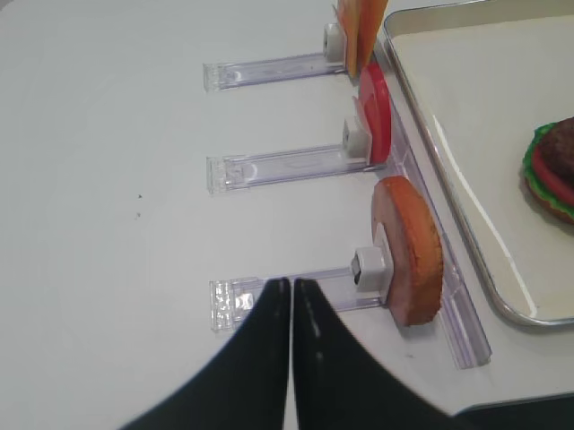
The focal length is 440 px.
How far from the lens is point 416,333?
0.32m

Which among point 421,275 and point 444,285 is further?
point 444,285

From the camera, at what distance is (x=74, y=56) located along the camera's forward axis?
18.77 inches

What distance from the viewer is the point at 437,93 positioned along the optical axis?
42.8 cm

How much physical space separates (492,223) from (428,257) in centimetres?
13.7

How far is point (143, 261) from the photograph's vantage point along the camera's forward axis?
341mm

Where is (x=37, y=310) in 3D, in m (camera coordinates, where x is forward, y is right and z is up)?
(0.321, -0.181, -0.084)

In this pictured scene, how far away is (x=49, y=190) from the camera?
1.243 ft

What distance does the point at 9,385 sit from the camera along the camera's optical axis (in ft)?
0.96

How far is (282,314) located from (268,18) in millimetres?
475

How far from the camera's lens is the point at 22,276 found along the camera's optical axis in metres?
0.34

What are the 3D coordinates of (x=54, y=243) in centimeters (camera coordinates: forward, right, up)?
(35.0, -18.5, -3.8)

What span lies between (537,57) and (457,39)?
0.08 meters

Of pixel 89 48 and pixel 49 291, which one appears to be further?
pixel 89 48

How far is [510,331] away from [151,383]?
0.25m

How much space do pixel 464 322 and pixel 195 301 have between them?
19.3cm

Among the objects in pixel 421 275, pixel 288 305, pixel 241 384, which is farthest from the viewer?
pixel 421 275

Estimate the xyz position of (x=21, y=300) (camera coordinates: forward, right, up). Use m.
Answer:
(0.324, -0.195, -0.078)

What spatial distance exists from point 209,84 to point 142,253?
7.56 inches

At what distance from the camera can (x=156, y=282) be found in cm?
33.1

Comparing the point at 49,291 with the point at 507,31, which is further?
the point at 507,31

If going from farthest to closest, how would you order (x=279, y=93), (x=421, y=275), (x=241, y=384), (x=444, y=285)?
(x=279, y=93) > (x=444, y=285) > (x=421, y=275) > (x=241, y=384)

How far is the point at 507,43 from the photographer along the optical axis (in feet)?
1.52
